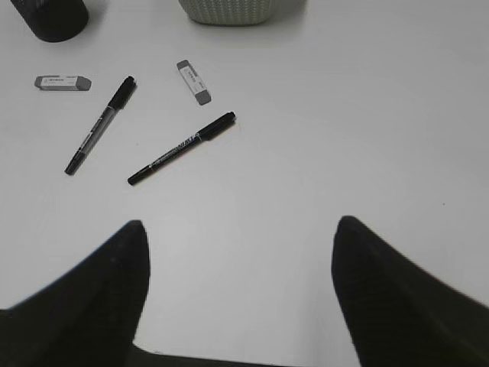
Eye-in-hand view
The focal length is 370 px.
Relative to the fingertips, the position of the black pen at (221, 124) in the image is higher.
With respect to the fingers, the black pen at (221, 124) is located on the left.
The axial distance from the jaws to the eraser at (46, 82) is 36.7 centimeters.
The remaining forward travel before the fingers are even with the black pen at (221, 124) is 30.6 centimeters.
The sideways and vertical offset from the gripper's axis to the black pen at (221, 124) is 1.7 centimeters to the left and 5.5 centimeters down.
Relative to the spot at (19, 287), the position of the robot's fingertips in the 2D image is higher.
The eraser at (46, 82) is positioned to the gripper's left.
